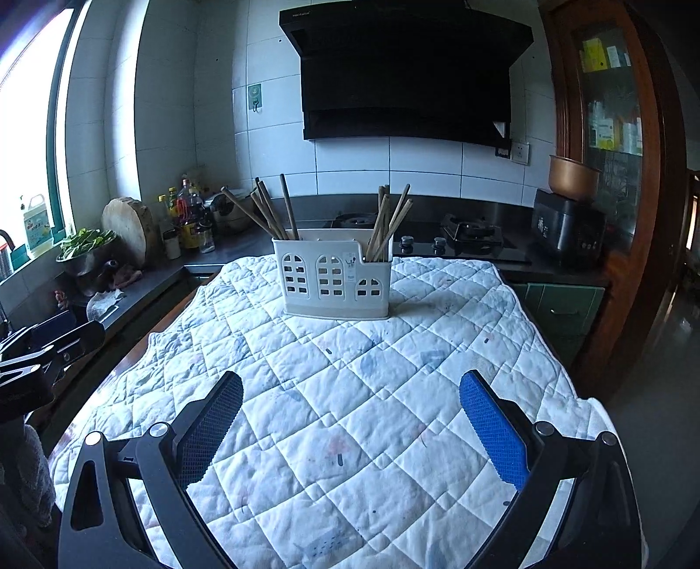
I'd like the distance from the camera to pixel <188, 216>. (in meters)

It's roughly 0.886 m from the lens.

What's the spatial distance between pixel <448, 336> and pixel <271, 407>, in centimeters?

28.9 cm

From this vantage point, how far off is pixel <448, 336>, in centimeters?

Close to 41.5 cm.

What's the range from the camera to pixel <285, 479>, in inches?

Estimated at 8.7 in.

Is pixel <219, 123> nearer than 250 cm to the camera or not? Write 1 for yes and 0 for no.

1

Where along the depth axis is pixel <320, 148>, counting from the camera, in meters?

1.071 m.

